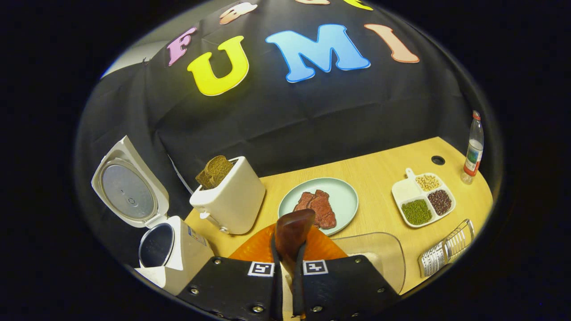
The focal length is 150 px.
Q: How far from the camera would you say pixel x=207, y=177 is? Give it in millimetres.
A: It's roughly 318 mm from the lens.
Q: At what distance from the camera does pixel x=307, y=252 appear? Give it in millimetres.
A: 83 mm.
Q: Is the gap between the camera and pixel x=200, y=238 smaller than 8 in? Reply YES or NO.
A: NO
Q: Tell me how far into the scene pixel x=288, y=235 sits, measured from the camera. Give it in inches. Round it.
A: Roughly 3 in from the viewpoint.
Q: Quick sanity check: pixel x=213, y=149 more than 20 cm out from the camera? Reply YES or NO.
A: YES
